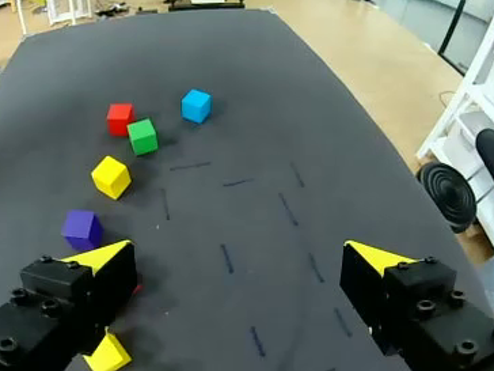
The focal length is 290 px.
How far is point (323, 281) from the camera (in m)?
0.262
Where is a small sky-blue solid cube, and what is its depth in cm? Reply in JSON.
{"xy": [196, 101], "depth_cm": 38.1}
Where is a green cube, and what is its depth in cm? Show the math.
Position in the image: (141, 133)
Endpoints: (137, 121), (148, 152)
Span in pixels = sqrt((148 - 137)^2 + (152 - 121)^2) = 33 px
Physical span: about 4.1 cm
Distance from the camera = focal length * physical span / span in pixels = 290 * 4.1 / 33 = 36.0 cm
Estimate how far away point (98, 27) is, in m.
0.571
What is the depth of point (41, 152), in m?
0.318
